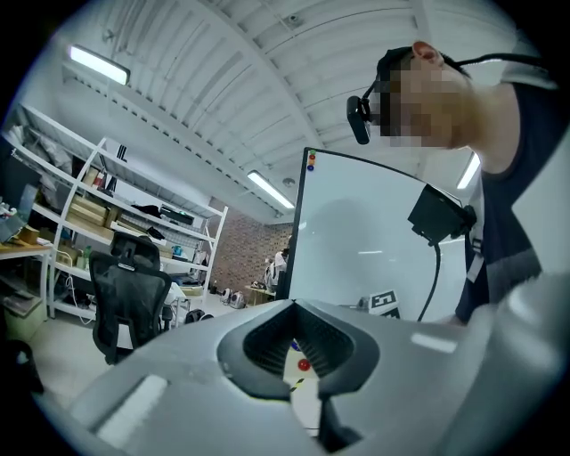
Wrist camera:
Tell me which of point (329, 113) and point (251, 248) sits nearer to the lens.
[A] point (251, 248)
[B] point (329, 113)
B
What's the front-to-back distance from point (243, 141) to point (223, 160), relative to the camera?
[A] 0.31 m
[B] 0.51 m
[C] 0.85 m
A
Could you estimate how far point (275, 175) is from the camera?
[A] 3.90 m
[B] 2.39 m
B
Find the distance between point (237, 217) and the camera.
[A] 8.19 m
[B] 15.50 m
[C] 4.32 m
C
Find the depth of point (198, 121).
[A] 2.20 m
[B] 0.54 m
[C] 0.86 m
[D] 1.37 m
D
